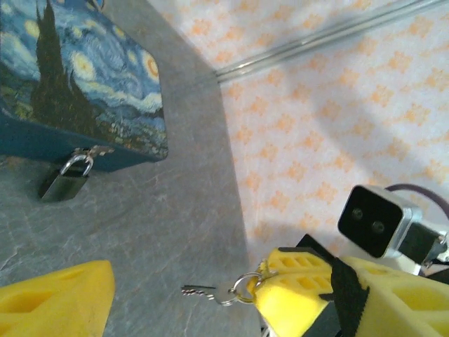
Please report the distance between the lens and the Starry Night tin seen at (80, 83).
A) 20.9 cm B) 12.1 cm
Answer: A
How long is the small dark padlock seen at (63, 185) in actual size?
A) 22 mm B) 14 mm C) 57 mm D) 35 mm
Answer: C
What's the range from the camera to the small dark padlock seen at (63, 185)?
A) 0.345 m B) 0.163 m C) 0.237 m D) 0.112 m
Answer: C
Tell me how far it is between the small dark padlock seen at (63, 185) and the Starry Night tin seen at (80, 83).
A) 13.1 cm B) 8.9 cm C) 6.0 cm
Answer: B
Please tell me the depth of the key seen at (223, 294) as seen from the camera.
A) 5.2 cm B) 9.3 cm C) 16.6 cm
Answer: C
